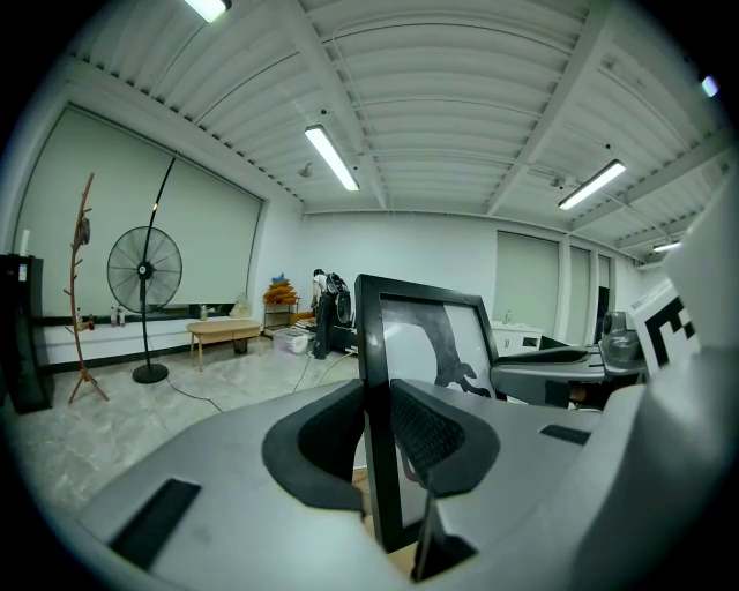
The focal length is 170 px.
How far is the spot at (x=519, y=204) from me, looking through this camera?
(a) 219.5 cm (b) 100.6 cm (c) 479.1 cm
a

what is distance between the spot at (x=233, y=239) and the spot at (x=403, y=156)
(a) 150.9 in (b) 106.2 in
b

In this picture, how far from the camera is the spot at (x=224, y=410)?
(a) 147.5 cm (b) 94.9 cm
b

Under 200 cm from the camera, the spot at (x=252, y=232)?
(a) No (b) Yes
a

